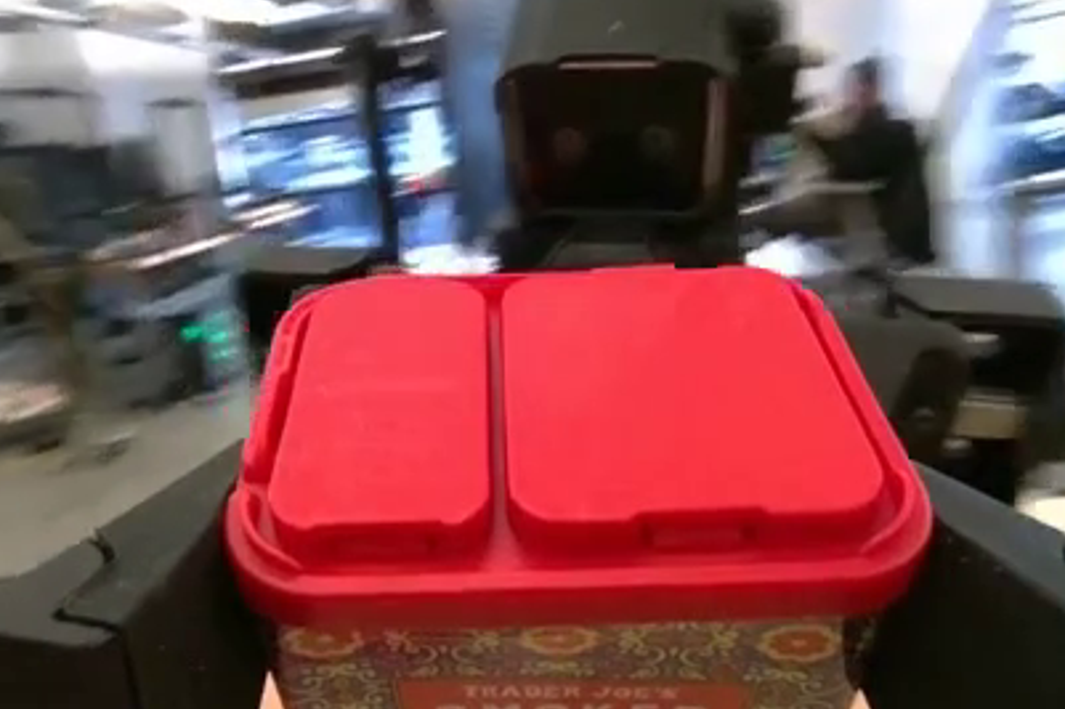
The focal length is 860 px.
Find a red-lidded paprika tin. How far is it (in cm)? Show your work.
Location: (577, 516)
Edges: (227, 523), (928, 523)
Size in pixels = 928 − 227 = 701 px
True size ≈ 6.4 cm
Depth = focal length × true size / size in pixels = 860 × 6.4 / 701 = 7.9 cm
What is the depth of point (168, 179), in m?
5.34
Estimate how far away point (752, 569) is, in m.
0.08
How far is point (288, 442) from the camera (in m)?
0.09
